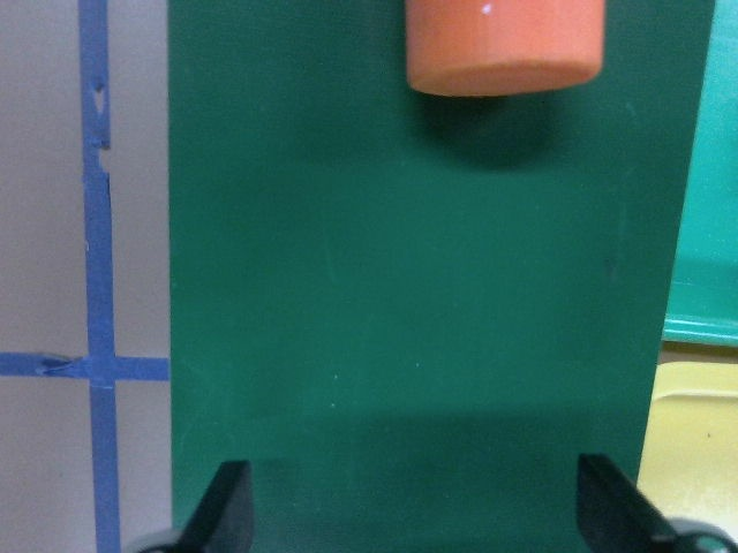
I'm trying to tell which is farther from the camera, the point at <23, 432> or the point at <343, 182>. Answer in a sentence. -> The point at <23, 432> is more distant.
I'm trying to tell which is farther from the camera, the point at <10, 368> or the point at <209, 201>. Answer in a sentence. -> The point at <10, 368> is more distant.
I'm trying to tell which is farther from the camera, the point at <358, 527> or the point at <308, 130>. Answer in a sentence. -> The point at <358, 527> is more distant.
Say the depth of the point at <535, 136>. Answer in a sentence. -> It's 15.2 centimeters away.
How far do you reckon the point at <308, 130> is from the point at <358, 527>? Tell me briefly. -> Roughly 12.1 centimeters.
